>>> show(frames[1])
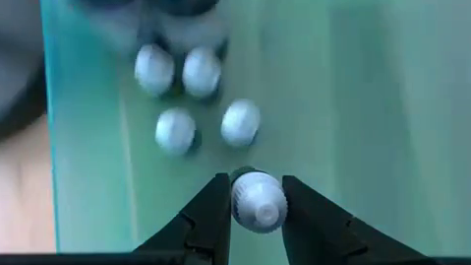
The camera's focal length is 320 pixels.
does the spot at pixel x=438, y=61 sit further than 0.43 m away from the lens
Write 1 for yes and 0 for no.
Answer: 0
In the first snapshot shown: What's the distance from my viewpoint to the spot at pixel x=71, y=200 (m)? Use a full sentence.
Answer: The spot at pixel x=71, y=200 appears at a camera distance of 0.187 m.
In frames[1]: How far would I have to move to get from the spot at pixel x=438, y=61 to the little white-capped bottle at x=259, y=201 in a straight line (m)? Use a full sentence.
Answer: As the crow flies, the spot at pixel x=438, y=61 to the little white-capped bottle at x=259, y=201 is 0.166 m.
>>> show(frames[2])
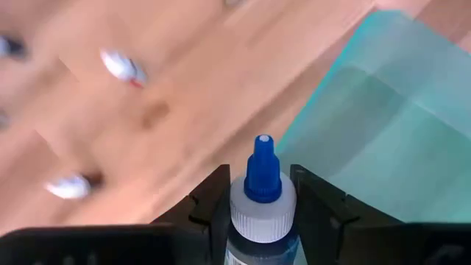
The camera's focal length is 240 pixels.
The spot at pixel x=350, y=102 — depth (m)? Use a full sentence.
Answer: The range from the camera to the spot at pixel x=350, y=102 is 0.215 m.
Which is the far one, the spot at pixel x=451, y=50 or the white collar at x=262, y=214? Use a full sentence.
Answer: In this photo, of the spot at pixel x=451, y=50 and the white collar at x=262, y=214, the more distant one is the spot at pixel x=451, y=50.
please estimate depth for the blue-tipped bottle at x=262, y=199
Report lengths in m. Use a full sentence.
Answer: Measured from the camera, the blue-tipped bottle at x=262, y=199 is 0.085 m away.
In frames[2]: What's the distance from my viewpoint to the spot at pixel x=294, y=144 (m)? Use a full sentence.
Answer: The spot at pixel x=294, y=144 lies at roughly 0.215 m from the camera.
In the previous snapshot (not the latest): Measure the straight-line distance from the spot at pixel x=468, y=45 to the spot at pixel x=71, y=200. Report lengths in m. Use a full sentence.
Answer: The spot at pixel x=468, y=45 and the spot at pixel x=71, y=200 sit about 0.256 m from each other.
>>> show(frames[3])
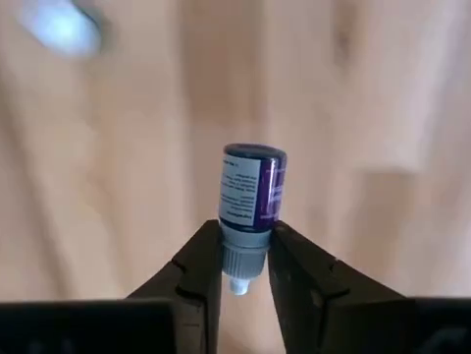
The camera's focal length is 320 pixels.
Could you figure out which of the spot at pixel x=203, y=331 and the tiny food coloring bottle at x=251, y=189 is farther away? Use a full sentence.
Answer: Between the spot at pixel x=203, y=331 and the tiny food coloring bottle at x=251, y=189, the more distant from the lens is the tiny food coloring bottle at x=251, y=189.
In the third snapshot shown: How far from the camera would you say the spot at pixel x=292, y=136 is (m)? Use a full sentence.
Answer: The estimated depth of the spot at pixel x=292, y=136 from the camera is 0.175 m.
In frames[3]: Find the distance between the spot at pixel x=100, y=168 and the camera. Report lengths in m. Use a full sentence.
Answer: The z-distance from the camera to the spot at pixel x=100, y=168 is 0.178 m.
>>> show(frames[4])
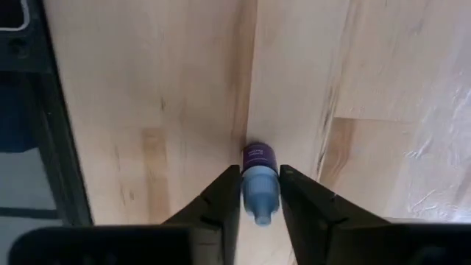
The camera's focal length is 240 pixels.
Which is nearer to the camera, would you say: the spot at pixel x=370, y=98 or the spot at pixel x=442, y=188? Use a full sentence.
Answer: Comparing the spot at pixel x=370, y=98 and the spot at pixel x=442, y=188, the smaller distance from the camera belongs to the spot at pixel x=370, y=98.
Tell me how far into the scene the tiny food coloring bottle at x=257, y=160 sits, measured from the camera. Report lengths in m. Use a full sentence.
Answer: The camera is separated from the tiny food coloring bottle at x=257, y=160 by 0.107 m.
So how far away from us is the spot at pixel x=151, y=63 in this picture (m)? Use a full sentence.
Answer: The distance between the lens and the spot at pixel x=151, y=63 is 0.109 m.
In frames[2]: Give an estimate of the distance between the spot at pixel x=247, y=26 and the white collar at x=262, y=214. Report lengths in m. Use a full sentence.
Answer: The estimated distance from the white collar at x=262, y=214 to the spot at pixel x=247, y=26 is 0.194 m.
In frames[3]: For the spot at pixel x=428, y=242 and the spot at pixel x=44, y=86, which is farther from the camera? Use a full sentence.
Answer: Out of the spot at pixel x=428, y=242 and the spot at pixel x=44, y=86, the one further from the camera is the spot at pixel x=428, y=242.
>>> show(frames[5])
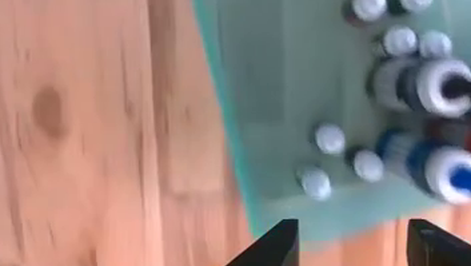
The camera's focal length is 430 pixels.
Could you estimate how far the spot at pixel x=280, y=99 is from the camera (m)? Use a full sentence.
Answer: The z-distance from the camera to the spot at pixel x=280, y=99 is 0.304 m.
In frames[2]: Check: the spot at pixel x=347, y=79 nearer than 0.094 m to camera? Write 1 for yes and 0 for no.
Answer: 0
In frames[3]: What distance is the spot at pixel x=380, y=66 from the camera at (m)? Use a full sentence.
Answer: The z-distance from the camera to the spot at pixel x=380, y=66 is 0.162 m.
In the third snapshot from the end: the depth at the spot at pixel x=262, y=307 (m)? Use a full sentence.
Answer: In camera coordinates, the spot at pixel x=262, y=307 has a depth of 0.231 m.
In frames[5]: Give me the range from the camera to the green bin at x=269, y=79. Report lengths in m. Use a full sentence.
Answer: The picture puts the green bin at x=269, y=79 at a depth of 0.302 m.
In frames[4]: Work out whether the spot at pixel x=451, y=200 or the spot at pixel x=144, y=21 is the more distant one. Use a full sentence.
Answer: Between the spot at pixel x=451, y=200 and the spot at pixel x=144, y=21, the more distant from the lens is the spot at pixel x=451, y=200.
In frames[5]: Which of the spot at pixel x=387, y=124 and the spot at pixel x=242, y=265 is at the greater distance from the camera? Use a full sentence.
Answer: Checking the spot at pixel x=387, y=124 against the spot at pixel x=242, y=265, the farther from the camera turns out to be the spot at pixel x=387, y=124.
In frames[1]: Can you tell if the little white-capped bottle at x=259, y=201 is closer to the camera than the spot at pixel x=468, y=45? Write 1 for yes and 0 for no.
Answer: 1
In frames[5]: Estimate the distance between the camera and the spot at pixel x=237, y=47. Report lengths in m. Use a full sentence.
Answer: The spot at pixel x=237, y=47 is at a depth of 0.298 m.
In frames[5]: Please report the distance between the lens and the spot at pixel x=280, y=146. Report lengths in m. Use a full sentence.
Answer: In camera coordinates, the spot at pixel x=280, y=146 has a depth of 0.308 m.
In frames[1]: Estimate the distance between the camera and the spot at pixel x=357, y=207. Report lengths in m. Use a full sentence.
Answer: The camera depth at the spot at pixel x=357, y=207 is 0.179 m.
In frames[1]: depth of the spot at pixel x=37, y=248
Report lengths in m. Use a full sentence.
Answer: In camera coordinates, the spot at pixel x=37, y=248 has a depth of 0.183 m.
